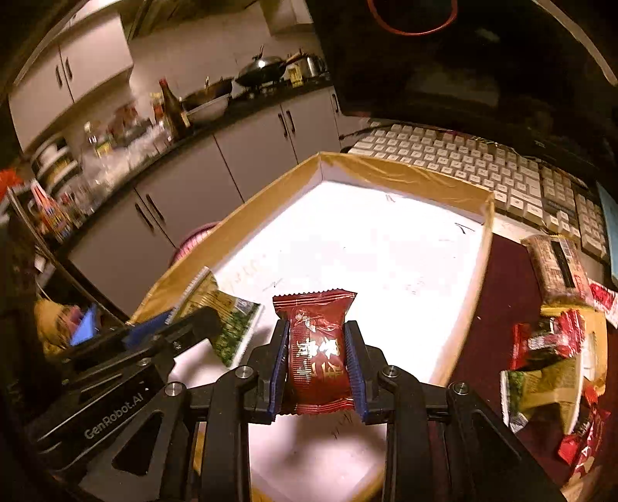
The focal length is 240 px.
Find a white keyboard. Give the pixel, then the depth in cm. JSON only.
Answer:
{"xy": [483, 165], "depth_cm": 23.2}

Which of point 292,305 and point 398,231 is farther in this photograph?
point 398,231

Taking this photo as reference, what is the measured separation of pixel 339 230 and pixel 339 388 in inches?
6.98

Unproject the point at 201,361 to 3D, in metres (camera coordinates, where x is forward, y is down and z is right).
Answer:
(0.177, 0.082, -0.098)

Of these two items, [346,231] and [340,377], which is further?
[346,231]

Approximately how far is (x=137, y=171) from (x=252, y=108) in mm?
565

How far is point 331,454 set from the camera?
0.378 ft

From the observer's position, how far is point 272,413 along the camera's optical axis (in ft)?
0.21

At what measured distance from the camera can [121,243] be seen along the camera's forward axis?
681 millimetres

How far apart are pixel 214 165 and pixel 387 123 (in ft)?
2.55

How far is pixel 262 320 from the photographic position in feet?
0.63

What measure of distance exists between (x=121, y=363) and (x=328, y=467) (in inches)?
5.14

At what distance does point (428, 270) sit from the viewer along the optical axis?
0.631 feet

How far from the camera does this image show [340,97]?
0.36 m

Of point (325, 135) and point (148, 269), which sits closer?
point (148, 269)

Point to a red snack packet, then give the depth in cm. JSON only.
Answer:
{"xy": [315, 347], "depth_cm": 10.7}

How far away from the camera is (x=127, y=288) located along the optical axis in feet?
2.46

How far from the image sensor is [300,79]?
132.9 cm

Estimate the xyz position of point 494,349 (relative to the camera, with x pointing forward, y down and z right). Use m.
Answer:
(0.133, 0.062, 0.134)
